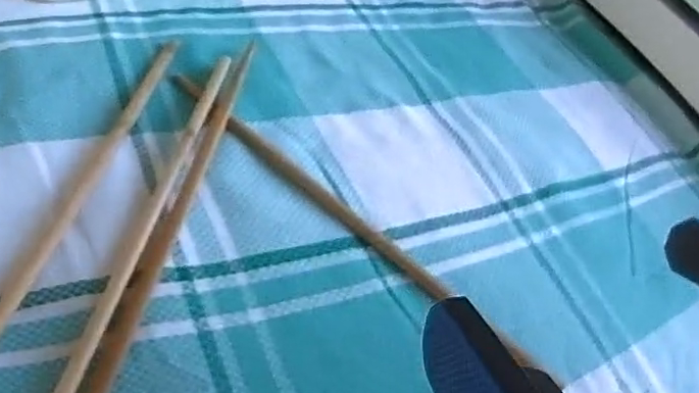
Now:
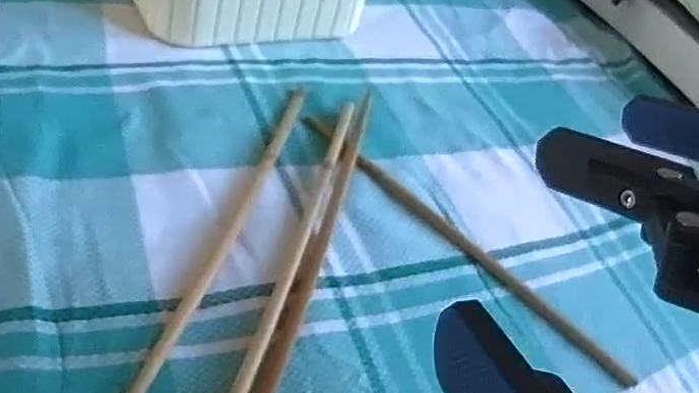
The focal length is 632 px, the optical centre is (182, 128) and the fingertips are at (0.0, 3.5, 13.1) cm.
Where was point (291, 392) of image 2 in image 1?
out of view
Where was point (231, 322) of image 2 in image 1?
[57, 324]
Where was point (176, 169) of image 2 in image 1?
[16, 142]
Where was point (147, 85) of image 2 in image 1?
out of view
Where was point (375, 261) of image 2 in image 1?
[239, 247]
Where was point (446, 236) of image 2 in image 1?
[332, 213]
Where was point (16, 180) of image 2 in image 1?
out of view
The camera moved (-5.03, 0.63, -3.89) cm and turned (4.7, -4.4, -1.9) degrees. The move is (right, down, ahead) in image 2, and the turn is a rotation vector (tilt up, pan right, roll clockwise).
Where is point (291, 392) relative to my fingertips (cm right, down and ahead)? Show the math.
In image 1: out of view, so can't triangulate
Depth by eye ≈ 22.3 cm
Right of the camera ≈ 4.2 cm
Down from the camera ≈ 10.0 cm
Offset = (right, down, depth) - fingertips = (4.2, 10.0, 22.3) - (0.0, 3.5, 13.1) = (4.2, 6.5, 9.2) cm
Between the fingers? no
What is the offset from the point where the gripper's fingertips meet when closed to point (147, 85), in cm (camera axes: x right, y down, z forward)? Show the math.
In image 1: out of view, so can't triangulate
Depth by eye ≈ 36.9 cm
Right of the camera = (x - centre x) * depth / focal length = (147 - 182) * 36.9 / 632 = -2.0 cm
Down from the camera = (y - centre y) * depth / focal length = (85 - 128) * 36.9 / 632 = -2.5 cm
Offset = (right, down, depth) - fingertips = (-2.0, -2.5, 36.9) - (0.0, 3.5, 13.1) = (-2.0, -6.0, 23.8) cm
Between the fingers? no
